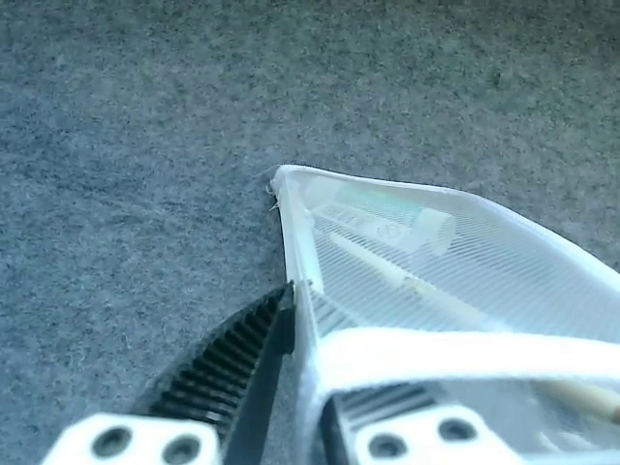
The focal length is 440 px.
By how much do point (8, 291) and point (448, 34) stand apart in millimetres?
336

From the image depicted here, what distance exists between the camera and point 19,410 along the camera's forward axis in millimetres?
229

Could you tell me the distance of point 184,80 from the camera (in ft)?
0.959

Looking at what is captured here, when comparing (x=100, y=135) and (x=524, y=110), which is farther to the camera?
(x=524, y=110)

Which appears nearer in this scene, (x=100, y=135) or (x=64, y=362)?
(x=64, y=362)

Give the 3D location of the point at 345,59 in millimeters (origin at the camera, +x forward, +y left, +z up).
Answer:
(311, -25, 122)

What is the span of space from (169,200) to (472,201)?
0.193 metres

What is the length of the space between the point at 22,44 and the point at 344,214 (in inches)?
9.43

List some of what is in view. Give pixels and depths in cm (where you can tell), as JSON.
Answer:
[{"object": "white pen", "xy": [387, 273]}, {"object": "capped tube", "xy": [387, 214], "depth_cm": 26.5}]

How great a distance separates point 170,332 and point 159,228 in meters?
0.062

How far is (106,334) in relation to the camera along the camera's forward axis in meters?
0.244

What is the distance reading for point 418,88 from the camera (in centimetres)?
31.2

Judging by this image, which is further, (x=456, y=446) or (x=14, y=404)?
(x=14, y=404)

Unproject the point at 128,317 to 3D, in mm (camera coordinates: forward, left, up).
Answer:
(248, 102, -48)

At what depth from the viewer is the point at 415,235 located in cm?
25.7

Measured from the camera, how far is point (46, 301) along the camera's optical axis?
0.245 metres

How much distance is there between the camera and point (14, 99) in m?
0.276

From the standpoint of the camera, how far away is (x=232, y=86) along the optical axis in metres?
0.295
